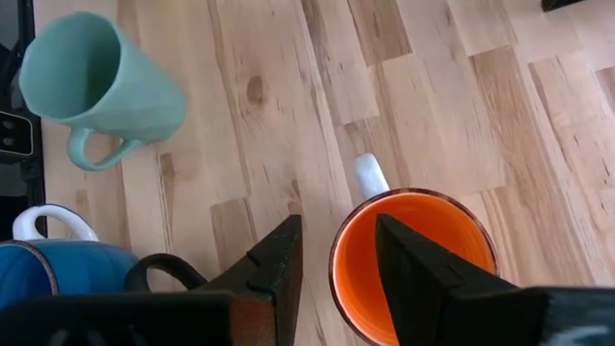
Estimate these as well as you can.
Question: Which of these two is further from the camera: the point at (265,56), the point at (28,228)?
Answer: The point at (265,56) is more distant.

Question: Which of these two is further from the camera: the point at (556,249), the point at (231,33)?
Answer: The point at (231,33) is more distant.

Question: Which of these two is further from the camera: the point at (278,268), the point at (520,229)?
Answer: The point at (520,229) is more distant.

Question: Where along the depth axis is the point at (539,52), counting from the camera? Roughly is fine.
Answer: Roughly 11 inches from the viewpoint.

